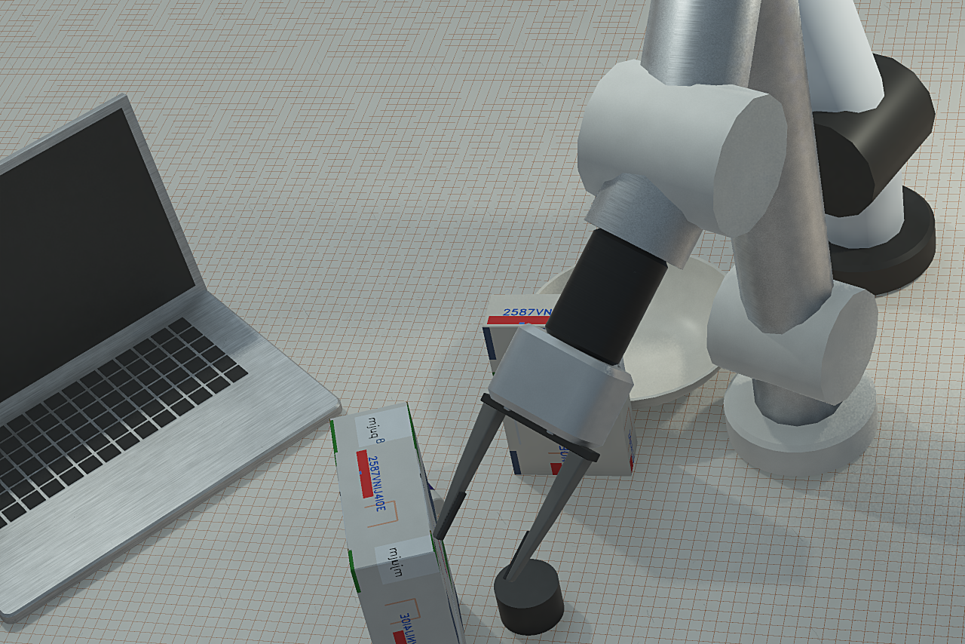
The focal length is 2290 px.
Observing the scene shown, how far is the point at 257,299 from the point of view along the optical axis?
210.3 cm

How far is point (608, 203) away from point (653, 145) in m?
0.05

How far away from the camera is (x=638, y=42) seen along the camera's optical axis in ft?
7.58

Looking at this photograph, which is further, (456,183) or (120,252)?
(456,183)

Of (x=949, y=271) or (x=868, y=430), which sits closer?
(x=868, y=430)

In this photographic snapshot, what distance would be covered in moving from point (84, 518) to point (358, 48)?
689 millimetres

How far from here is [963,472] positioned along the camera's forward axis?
5.892ft

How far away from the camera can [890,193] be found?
193.6cm

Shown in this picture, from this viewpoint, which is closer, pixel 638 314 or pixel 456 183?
pixel 638 314

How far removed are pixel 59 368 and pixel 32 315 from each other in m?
0.06

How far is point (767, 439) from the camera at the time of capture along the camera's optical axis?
5.936ft

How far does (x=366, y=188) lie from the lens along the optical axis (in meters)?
2.20

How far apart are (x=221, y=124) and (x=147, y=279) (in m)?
0.30

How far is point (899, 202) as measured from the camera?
77.04 inches

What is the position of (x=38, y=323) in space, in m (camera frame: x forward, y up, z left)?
(2.018, -0.001, 0.392)

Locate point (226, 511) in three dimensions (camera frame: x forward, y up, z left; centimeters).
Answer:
(189.9, -15.8, 21.3)

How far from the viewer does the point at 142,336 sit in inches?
81.50
